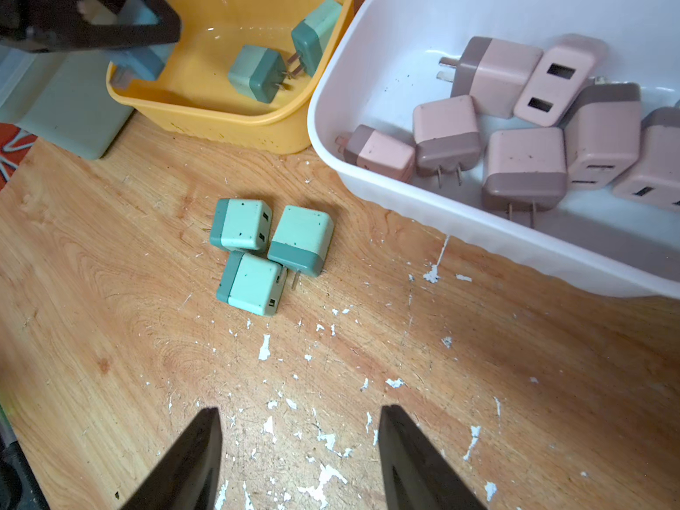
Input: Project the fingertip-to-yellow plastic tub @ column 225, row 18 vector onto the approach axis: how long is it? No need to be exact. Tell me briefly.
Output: Close to 362 millimetres.
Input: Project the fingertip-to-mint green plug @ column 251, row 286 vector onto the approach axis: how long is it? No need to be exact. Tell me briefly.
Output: Close to 134 millimetres.
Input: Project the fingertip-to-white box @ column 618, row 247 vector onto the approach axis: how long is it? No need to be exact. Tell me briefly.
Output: Close to 104 millimetres.
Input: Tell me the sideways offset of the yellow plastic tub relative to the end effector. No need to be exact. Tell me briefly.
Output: Roughly 90 millimetres left.
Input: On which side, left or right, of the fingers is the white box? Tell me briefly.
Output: I'm going with right.
